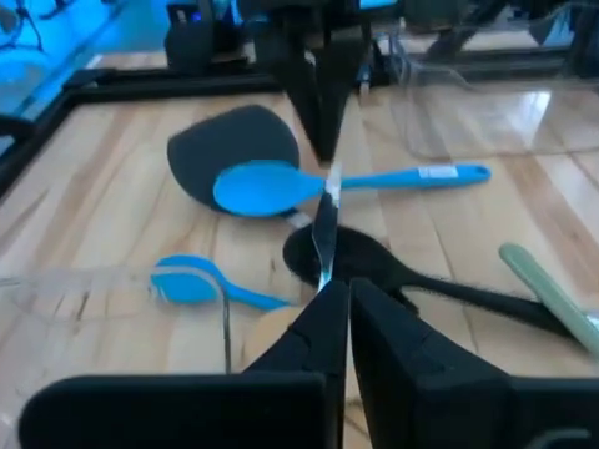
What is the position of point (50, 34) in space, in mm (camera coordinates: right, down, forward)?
(-2048, -1567, 3382)

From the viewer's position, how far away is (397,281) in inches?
11.41

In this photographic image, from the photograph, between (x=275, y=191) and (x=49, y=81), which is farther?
(x=49, y=81)

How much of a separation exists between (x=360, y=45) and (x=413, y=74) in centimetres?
18.5

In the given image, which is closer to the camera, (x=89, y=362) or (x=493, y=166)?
(x=89, y=362)

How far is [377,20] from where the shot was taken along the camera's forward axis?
0.246 metres

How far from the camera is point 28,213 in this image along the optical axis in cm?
42.1

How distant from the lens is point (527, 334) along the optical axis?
11.07 inches

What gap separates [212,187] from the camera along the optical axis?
38.5cm

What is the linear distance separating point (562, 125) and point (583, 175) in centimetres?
6.0

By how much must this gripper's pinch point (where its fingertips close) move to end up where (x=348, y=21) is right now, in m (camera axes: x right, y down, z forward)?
(0.016, -0.144, 0.137)

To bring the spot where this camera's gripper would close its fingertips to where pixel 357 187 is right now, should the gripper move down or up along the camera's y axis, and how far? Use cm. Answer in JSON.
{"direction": "up", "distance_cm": 5.7}

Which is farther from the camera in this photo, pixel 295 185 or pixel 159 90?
pixel 159 90

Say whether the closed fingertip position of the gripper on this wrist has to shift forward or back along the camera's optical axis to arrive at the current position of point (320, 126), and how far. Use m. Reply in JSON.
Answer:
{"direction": "forward", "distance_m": 0.159}

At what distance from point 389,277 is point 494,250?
0.114 metres

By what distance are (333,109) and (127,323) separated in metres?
0.222

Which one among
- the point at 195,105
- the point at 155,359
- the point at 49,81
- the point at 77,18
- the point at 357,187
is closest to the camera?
the point at 155,359

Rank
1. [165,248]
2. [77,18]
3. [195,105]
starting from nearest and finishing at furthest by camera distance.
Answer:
[165,248], [195,105], [77,18]

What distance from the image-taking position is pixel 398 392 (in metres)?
0.065

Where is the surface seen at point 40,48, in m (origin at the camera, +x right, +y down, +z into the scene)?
(-2.011, -1.373, 3.196)

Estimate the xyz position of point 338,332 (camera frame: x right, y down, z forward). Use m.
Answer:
(0.007, 0.020, 0.074)

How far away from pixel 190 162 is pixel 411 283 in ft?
0.762

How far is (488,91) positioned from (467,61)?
0.171 m

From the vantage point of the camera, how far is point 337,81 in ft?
0.834

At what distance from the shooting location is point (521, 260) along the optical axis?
0.942 ft

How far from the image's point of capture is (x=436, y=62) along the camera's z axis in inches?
21.19

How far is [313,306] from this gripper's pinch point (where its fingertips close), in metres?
0.025
